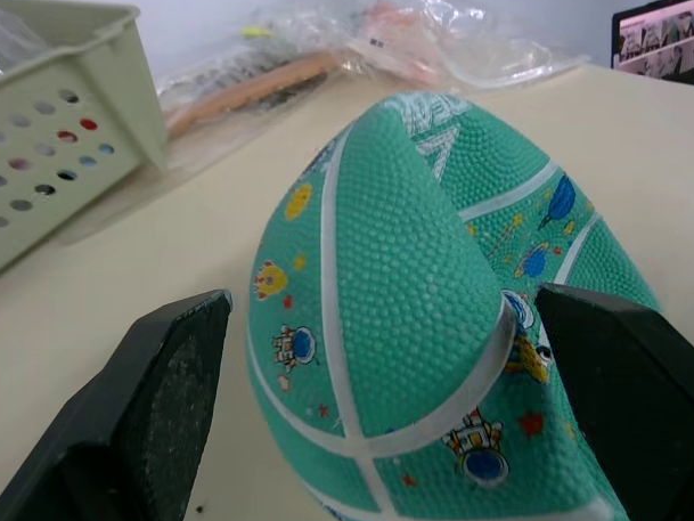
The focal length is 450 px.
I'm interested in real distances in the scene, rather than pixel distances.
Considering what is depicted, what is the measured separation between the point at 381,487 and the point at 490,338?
0.040m

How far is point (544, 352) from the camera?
0.099 meters

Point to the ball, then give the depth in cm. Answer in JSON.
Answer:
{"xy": [431, 303], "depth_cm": 8.9}

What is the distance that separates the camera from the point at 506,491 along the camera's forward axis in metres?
0.086

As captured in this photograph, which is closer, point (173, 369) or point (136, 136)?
point (173, 369)

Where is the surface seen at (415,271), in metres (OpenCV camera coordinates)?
(0.013, 0.002, 0.090)

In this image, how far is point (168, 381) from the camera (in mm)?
67

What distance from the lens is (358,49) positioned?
1.599 feet

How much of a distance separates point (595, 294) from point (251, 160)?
1.127ft

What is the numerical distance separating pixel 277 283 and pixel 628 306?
0.237 ft

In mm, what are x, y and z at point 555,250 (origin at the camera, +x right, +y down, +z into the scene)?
(75, -4, 163)

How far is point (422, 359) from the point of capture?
0.293ft

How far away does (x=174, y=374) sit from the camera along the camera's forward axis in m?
0.069

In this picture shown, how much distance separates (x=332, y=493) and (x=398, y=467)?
2.3 centimetres

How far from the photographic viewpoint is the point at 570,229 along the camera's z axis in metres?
0.166

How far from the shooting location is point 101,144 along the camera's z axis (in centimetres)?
31.9

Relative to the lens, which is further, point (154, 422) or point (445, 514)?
point (445, 514)

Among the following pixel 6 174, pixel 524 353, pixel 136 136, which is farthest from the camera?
pixel 136 136
